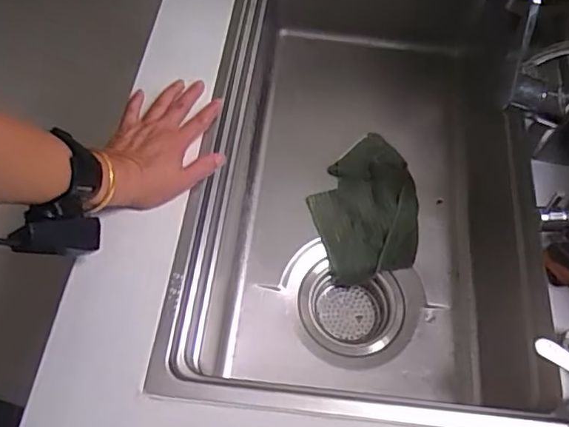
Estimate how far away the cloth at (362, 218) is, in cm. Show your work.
Endpoints: (360, 139), (407, 268)
Real size ≈ 20.0 cm
Size in pixels = sqrt((407 - 360)^2 + (268 - 139)^2) = 137 px
Focal length ≈ 580 px
Depth = focal length * real size / size in pixels = 580 * 20.0 / 137 = 84.7 cm
